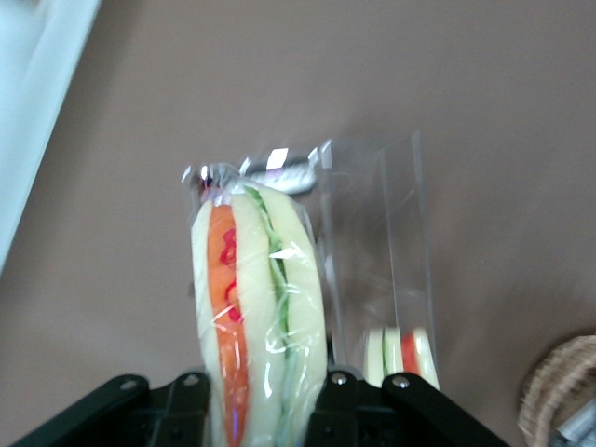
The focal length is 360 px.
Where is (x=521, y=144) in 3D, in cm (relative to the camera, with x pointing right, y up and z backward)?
(25.6, 9.2, -41.4)

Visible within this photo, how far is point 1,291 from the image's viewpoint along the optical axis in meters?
0.482

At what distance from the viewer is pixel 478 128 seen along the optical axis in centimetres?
41.6

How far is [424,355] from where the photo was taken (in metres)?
0.285

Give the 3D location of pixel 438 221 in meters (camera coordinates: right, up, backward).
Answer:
(0.163, 0.003, -0.431)

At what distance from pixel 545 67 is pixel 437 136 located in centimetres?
14.0

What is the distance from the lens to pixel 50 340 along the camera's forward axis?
48.4 cm

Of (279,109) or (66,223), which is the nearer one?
(279,109)

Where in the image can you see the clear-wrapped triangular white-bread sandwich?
(255, 316)

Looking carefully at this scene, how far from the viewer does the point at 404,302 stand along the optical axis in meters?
0.444

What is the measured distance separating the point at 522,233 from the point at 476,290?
87 mm

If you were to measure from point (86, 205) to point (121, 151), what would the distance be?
86 millimetres

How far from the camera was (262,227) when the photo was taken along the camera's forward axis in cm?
12.8

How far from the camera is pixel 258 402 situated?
0.340ft

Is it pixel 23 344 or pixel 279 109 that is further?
pixel 23 344

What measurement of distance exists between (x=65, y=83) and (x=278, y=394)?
1.598ft

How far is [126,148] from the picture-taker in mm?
448
